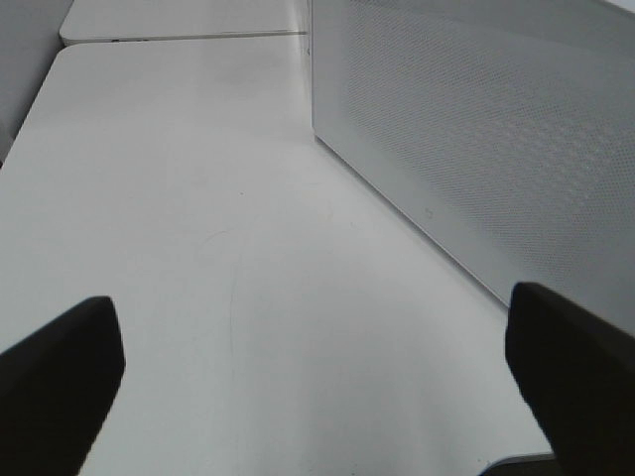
distance camera to pixel 252,363: 374 millimetres
distance camera to pixel 462,255: 417 millimetres
pixel 616,295 camera depth: 297 millimetres
